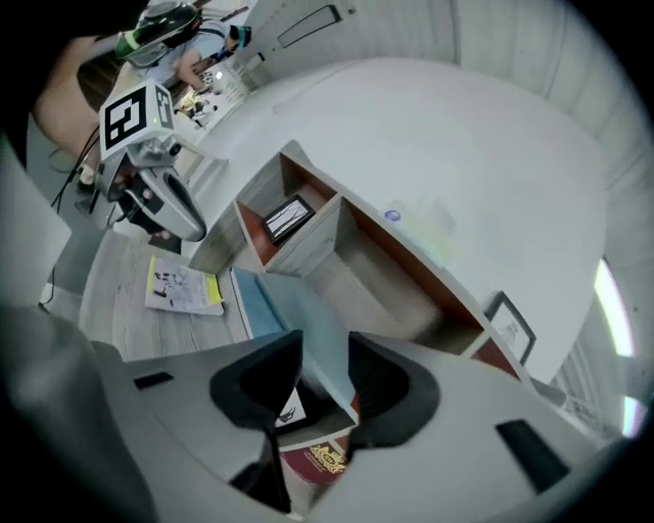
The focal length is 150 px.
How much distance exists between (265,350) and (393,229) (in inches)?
8.47

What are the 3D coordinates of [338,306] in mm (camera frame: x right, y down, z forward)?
(27, 110, 348)

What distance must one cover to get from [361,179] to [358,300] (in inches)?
13.41

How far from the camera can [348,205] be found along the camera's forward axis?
0.29m

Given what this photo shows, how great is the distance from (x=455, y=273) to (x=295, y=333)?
336mm

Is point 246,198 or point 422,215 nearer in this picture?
point 422,215

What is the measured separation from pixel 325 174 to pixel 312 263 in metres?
0.32

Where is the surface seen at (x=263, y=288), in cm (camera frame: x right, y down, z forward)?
(-9.5, 4.3, 21.8)

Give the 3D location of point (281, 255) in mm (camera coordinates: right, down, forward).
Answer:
(-87, -7, 288)

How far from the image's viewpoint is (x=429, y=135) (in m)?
0.37

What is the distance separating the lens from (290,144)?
407 millimetres

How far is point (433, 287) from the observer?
0.21m

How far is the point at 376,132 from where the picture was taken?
0.45 m

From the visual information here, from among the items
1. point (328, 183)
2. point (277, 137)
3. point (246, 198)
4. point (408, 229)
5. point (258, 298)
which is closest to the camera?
point (258, 298)

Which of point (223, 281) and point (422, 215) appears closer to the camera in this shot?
point (422, 215)

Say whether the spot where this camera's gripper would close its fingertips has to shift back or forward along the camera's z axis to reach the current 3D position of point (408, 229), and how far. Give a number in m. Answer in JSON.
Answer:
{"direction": "forward", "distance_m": 0.114}

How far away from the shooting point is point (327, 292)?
36.9 cm

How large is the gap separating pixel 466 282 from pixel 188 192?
51.4cm

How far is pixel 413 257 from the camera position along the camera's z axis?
205 mm

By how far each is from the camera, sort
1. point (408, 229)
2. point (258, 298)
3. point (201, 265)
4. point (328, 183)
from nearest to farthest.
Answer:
point (258, 298) → point (408, 229) → point (328, 183) → point (201, 265)

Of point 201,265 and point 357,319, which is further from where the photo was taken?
point 201,265

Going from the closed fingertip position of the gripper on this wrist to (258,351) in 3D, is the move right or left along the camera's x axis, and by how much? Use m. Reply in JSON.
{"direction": "left", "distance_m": 0.024}

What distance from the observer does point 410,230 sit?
8.61 inches

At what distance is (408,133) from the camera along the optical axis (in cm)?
40.1

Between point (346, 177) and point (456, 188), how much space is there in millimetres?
309

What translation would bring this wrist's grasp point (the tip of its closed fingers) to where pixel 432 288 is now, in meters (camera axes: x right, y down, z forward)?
(0.179, -0.005, 0.115)

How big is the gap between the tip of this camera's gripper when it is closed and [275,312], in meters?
0.12
